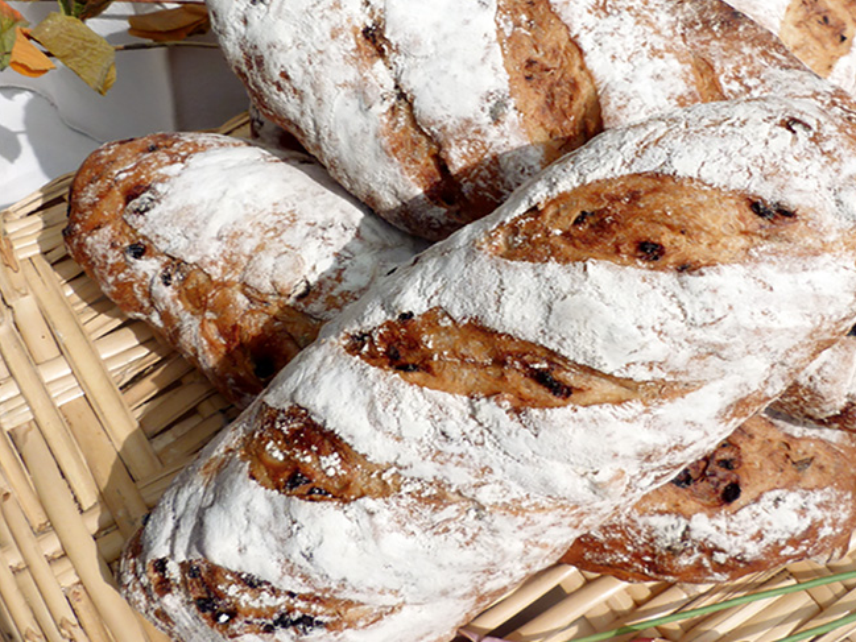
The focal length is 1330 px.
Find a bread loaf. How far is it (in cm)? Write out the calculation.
Pixel: (331, 266)
Edge pixels: (81, 181), (839, 543)
Span in the image = sqrt((839 - 81)^2 + (543 - 181)^2) = 840 px
Real span: about 25.0 cm
Distance from the camera = focal length * real span / span in the image = 1330 * 25.0 / 840 = 39.6 cm
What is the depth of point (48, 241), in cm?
46.4
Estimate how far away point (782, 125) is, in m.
0.322
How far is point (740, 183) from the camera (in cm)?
31.8
